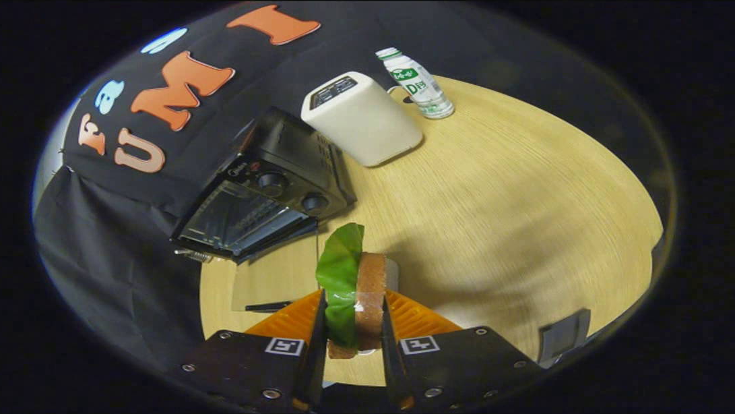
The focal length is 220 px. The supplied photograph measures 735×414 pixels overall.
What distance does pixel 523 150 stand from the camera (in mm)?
223

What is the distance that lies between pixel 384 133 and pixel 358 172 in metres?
0.102

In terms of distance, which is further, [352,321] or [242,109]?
[242,109]

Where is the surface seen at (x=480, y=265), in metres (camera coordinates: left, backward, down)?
(-0.117, -0.199, 0.068)

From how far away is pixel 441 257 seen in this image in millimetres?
229

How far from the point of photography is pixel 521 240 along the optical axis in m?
0.185

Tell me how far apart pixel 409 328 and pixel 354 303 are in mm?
34

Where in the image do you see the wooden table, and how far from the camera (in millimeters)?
(509,215), 203 millimeters

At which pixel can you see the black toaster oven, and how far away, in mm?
(266, 193), 254 mm

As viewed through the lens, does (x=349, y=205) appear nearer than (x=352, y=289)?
No

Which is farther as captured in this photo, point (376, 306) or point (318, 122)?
point (318, 122)

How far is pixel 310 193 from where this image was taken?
11.27 inches

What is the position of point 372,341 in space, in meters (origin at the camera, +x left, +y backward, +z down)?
(-0.004, -0.101, 0.085)

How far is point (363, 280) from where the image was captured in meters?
0.115

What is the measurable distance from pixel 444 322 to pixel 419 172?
0.826 ft

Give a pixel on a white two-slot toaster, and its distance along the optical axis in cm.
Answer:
(361,116), 27.3 cm

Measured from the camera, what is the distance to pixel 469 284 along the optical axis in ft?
0.638

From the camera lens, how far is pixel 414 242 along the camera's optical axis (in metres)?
0.258

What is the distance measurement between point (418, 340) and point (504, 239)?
0.591 ft

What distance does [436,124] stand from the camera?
334 mm

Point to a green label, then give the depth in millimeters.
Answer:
(403, 75), 286 millimeters

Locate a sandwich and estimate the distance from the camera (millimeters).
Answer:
(357, 288), 109 millimeters
